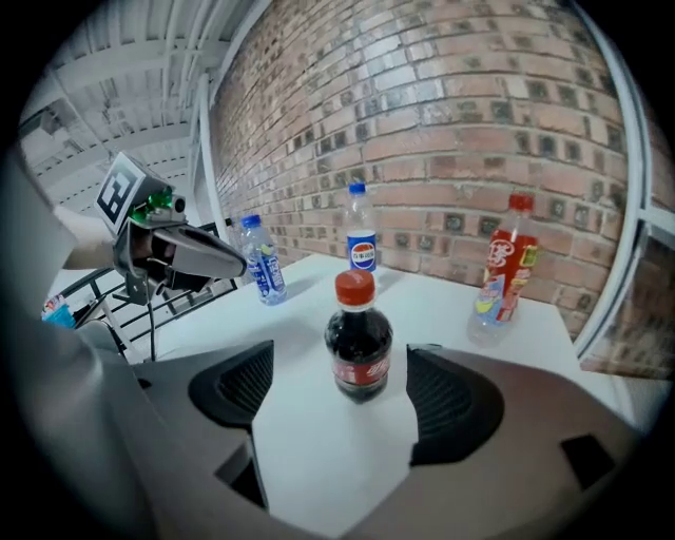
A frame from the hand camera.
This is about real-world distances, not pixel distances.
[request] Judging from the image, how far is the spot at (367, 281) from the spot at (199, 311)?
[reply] About 50.2 cm.
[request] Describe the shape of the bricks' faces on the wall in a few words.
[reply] Rectangular
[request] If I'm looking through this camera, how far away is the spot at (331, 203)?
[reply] The depth is 53.2 cm.
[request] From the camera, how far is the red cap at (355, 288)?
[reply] That's 10.7 cm.
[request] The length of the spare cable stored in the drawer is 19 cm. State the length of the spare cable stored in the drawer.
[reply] The spare cable is 19 cm long.
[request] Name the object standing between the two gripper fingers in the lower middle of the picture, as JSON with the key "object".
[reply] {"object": "bottle of dark soda"}
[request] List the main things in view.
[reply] Bottles, white table, brick wall, grippers
